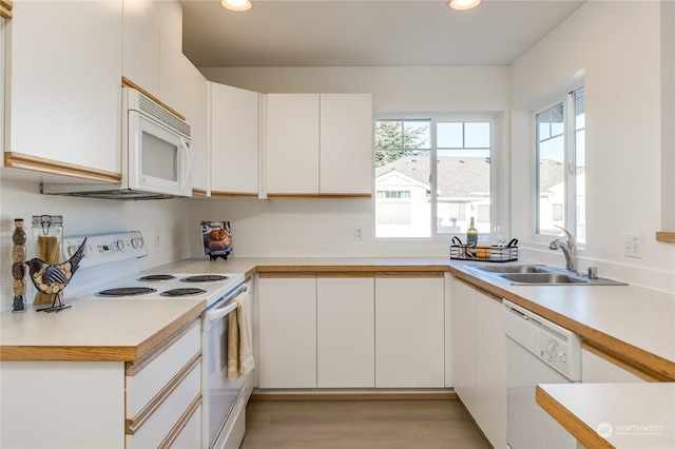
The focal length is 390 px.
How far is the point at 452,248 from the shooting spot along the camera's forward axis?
2.99 metres

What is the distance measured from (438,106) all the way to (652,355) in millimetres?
2505

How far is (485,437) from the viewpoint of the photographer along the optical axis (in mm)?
2057

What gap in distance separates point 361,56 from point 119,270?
2.14m

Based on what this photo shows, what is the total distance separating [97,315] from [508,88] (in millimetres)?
3102

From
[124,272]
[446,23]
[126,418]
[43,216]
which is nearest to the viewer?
[126,418]

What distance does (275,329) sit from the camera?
2.55 metres

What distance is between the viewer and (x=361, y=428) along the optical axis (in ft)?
7.44

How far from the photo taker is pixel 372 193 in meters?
3.03

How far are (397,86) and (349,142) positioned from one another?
0.71 metres

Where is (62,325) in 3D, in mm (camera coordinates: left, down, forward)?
(790, 290, 1107)

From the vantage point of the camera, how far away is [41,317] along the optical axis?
118 centimetres

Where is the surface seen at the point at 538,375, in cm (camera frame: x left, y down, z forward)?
(-74, 56, 142)

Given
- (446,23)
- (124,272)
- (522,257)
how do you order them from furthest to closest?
(522,257) > (446,23) > (124,272)

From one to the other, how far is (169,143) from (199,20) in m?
1.00

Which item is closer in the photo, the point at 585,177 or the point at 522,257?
the point at 585,177

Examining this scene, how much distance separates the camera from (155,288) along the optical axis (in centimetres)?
172

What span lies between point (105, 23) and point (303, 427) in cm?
221

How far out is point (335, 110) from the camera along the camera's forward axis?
2.75m

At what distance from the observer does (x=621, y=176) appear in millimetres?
1858

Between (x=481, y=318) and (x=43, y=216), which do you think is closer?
(x=43, y=216)

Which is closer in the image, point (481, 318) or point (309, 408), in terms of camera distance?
point (481, 318)

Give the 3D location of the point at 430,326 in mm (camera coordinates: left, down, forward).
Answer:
(-621, 677, 2562)
